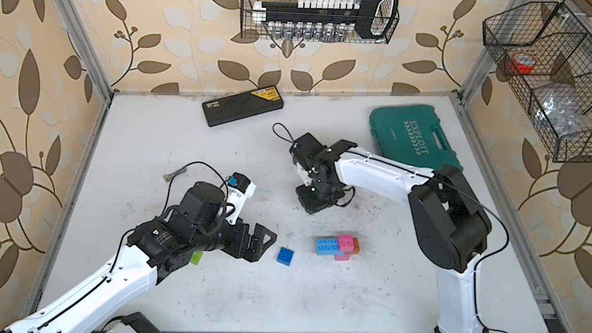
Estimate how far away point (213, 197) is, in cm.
60.5
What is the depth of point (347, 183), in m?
0.702
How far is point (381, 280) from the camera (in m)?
0.862
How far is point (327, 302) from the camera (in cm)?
83.3
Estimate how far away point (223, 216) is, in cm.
71.7
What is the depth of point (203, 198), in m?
0.590
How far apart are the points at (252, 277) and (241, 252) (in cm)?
22.4
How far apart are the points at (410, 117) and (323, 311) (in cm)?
60.0
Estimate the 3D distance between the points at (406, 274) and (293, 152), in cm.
39.0
